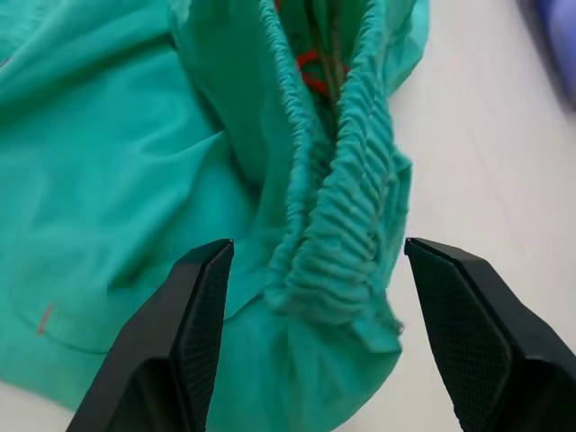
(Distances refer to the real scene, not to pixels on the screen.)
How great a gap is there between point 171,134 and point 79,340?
92 millimetres

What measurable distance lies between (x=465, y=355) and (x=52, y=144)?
0.159 metres

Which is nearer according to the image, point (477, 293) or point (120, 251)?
point (477, 293)

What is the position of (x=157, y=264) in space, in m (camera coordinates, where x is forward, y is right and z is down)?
(0.140, -0.051, 0.019)

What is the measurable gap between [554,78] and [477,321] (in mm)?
497

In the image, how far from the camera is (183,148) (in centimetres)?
16.1

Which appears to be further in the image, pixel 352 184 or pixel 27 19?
pixel 27 19

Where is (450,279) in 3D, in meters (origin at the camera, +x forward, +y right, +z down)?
(0.078, 0.036, 0.014)

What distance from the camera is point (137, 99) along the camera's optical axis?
0.161 metres

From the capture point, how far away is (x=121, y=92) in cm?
15.8

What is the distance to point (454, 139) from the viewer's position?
285mm

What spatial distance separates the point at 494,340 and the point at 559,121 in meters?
0.460

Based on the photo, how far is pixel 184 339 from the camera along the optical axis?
2.43 inches

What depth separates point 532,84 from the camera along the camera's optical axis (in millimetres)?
391

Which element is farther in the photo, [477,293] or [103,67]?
[103,67]

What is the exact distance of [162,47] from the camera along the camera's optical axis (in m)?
0.172

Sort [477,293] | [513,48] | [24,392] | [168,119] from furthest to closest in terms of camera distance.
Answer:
1. [513,48]
2. [168,119]
3. [24,392]
4. [477,293]

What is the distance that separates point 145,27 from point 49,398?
0.523ft

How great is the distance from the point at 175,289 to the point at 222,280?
0.015 meters

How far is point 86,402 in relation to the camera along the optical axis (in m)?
0.053

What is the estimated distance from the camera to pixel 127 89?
160 mm

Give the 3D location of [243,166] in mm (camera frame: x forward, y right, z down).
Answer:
(169, -20, -24)

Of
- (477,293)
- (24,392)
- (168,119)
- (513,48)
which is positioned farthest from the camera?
(513,48)
